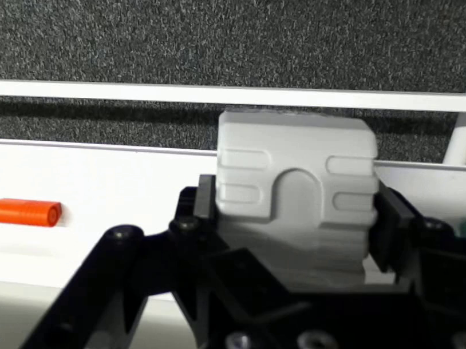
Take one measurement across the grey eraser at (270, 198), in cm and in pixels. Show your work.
True span ≈ 6.0 cm
Edges: (216, 195), (372, 204)
Apparent span = √((372 - 216)² + (204 - 195)²) = 156 px
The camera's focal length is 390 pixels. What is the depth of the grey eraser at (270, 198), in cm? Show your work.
Depth = focal length · true span / apparent span = 390 · 6.0 / 156 = 15.0 cm
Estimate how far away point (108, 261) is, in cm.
11.5
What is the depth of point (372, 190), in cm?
15.0
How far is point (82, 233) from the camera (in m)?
0.262
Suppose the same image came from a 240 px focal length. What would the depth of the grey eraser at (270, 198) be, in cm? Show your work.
Depth = focal length · true span / apparent span = 240 · 6.0 / 156 = 9.2 cm
